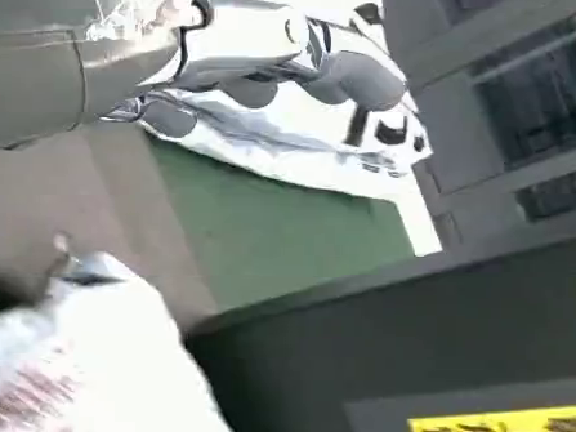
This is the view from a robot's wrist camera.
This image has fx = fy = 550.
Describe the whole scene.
A robotic hand with grey fingertips is at a white plastic package with black printing, above a green surface. Another white item is blurred in the lower left, and a dark panel with a yellow label fills the lower right. Grey structures with dark openings stand at the right.
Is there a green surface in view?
Yes, there is.
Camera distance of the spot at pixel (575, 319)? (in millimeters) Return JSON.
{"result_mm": 182}
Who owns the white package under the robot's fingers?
The photo can't show who owns it.
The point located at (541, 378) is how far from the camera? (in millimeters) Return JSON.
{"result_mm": 192}
